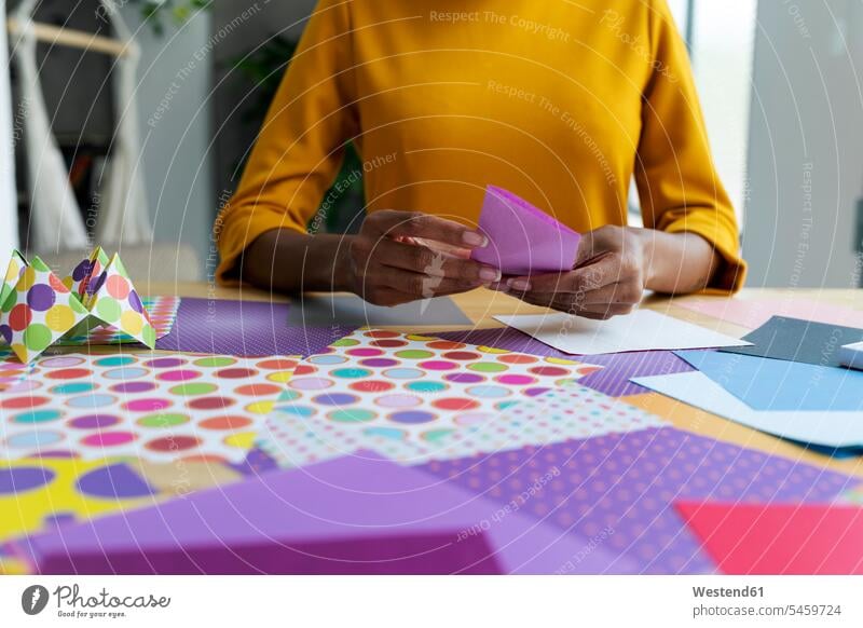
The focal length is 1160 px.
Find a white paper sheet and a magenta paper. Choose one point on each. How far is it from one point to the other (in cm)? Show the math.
White paper sheet: at (618, 331), depth ≈ 77.2 cm
Magenta paper: at (523, 236), depth ≈ 72.4 cm
Difference in the image plane ≈ 9.0 cm
Depth difference = 77.2 - 72.4 = 4.8 cm
Straight-line distance = √(difference in the image plane² + depth difference²) = √(9.0² + 4.8²) = 10.2 cm
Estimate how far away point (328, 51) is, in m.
1.06
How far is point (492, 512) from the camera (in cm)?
49.8
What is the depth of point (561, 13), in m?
1.04
